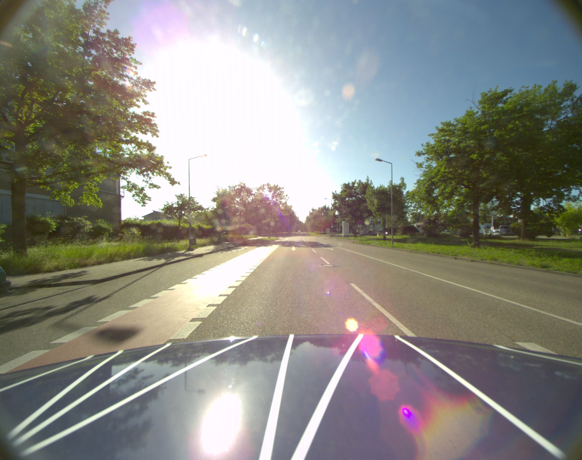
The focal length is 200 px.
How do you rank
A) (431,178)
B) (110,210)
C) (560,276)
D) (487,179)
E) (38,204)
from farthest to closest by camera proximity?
(110,210), (38,204), (431,178), (487,179), (560,276)

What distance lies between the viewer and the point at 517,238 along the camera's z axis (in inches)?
775

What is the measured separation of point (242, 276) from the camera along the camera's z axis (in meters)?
7.82

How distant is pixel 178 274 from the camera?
862 cm

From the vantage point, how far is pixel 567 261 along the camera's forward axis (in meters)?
9.19

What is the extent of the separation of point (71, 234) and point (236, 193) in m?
27.8

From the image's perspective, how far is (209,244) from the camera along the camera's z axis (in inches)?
908

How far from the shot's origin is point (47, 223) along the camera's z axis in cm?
1354

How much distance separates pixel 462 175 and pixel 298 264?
10.9 metres

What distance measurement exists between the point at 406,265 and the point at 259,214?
31507mm

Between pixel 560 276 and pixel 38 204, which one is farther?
pixel 38 204

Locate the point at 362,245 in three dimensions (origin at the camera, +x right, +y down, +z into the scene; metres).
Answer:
(8.55, 1.56, 24.87)

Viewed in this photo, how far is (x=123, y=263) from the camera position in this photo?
11210 mm

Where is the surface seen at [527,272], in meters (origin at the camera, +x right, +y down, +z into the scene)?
(9.74, 1.65, 8.44)

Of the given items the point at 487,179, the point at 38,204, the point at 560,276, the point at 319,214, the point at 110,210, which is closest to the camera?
the point at 560,276

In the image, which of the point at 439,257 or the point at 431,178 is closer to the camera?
the point at 439,257

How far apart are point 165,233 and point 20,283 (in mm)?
17641

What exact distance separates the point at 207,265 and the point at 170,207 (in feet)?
41.0

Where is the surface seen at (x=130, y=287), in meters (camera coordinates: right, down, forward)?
(-5.33, 1.82, 6.71)

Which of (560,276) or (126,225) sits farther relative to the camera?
(126,225)

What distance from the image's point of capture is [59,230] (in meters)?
15.7

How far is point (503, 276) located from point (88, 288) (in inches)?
586

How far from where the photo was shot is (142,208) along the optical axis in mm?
14493
